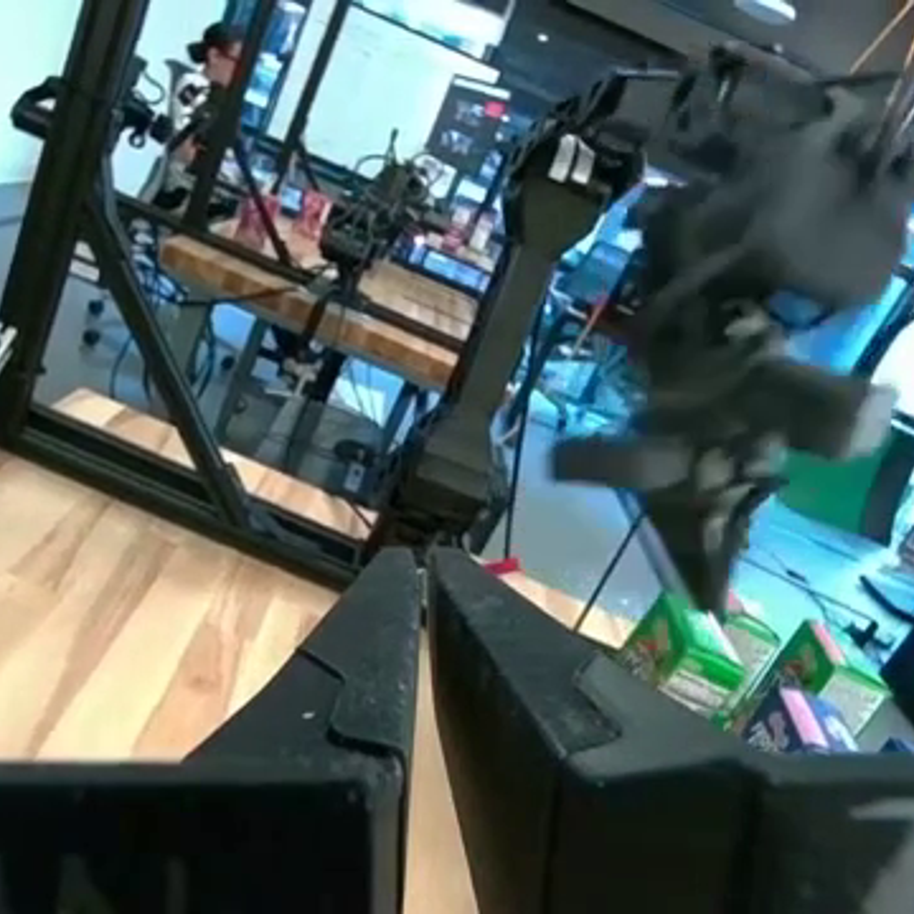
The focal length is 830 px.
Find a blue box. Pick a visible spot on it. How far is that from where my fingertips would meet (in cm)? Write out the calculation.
Where the fingertips would meet: pixel (438, 593), depth ~ 10.9 cm
Blue box: pixel (795, 724), depth ~ 45.8 cm
Ahead = object depth - fingertip depth = 45.8 - 10.9 = 34.9 cm
Right of the fingertips ~ 23.2 cm
Down from the fingertips ~ 13.3 cm
Total distance = sqrt(ahead**2 + right**2 + down**2) = sqrt(34.9**2 + 23.2**2 + 13.3**2) = 44.0 cm
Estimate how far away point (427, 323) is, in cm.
180.0
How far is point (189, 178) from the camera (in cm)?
184.8
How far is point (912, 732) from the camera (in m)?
3.00
